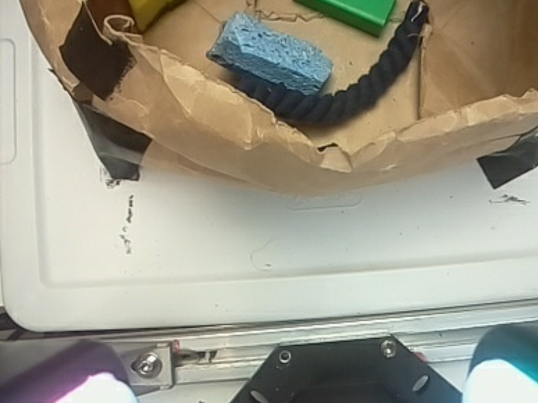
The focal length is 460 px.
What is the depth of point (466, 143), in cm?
16.6
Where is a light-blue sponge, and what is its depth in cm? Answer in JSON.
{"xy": [270, 56], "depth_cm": 25.1}
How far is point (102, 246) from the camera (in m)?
0.283
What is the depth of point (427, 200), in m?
0.280
